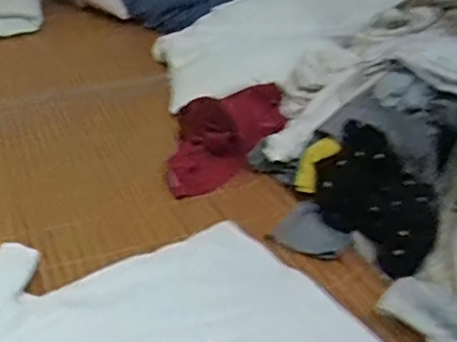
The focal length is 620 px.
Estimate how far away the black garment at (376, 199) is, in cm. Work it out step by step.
Opposite edges: (320, 161), (430, 251)
Physical size ≈ 16.9 cm
Size in pixels = √((430 - 320)² + (251 - 161)²) = 142 px
Depth = focal length × physical size / size in pixels = 620 × 16.9 / 142 = 73.8 cm
